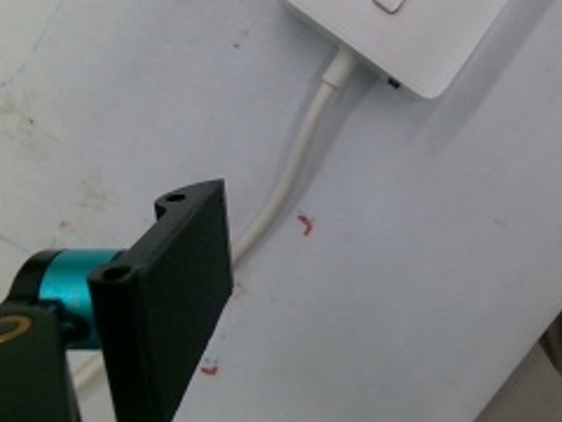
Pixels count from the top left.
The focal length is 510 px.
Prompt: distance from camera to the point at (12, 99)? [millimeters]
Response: 261 millimeters

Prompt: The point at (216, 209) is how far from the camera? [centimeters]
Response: 10.8 centimeters

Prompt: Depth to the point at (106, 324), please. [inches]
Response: 3.0 inches

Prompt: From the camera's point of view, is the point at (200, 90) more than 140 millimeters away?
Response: yes

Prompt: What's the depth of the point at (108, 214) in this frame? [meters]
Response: 0.270 meters

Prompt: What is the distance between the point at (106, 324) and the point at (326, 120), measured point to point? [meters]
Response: 0.190 meters

